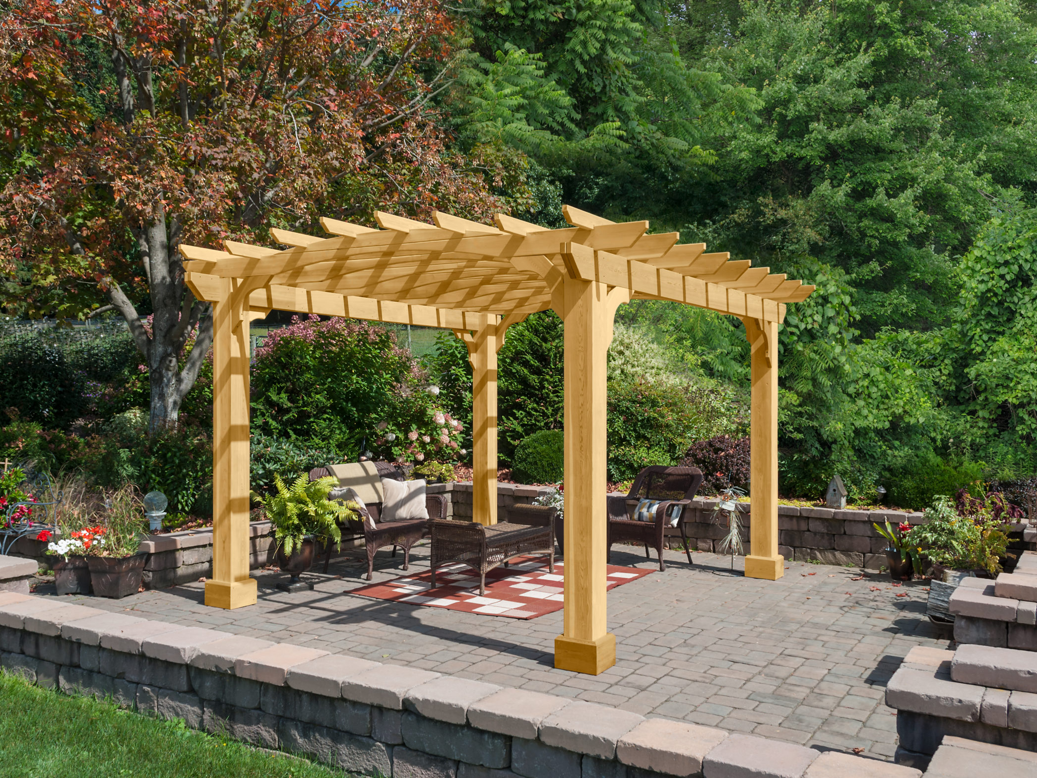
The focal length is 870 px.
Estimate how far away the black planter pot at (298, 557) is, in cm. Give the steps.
Endpoints: (313, 538), (289, 583)
Actual size ≈ 41.6 cm
Apparent size = √((313 - 289)² + (583 - 538)²) = 51 px
Depth = focal length × actual size / apparent size = 870 × 41.6 / 51 = 709.6 cm
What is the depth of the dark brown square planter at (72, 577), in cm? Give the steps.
Endpoints: (54, 576), (90, 576)
Actual size ≈ 27.4 cm
Apparent size = 90 - 54 = 36 px
Depth = focal length × actual size / apparent size = 870 × 27.4 / 36 = 662.2 cm
